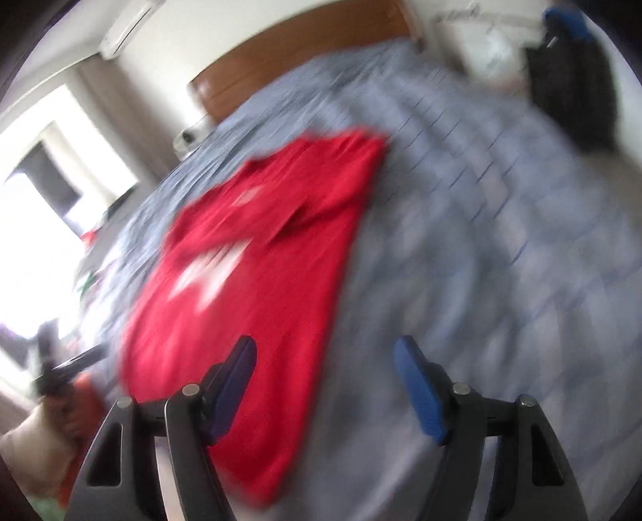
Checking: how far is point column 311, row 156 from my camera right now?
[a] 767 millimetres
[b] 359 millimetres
b

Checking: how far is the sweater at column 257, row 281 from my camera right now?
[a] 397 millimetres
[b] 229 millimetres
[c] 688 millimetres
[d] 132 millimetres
b

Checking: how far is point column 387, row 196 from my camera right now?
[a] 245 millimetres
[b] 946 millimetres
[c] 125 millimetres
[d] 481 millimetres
a

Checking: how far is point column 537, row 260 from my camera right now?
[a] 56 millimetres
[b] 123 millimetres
b

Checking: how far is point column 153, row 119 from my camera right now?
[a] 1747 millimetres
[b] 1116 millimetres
a

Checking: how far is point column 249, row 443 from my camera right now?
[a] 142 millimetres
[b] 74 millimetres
a

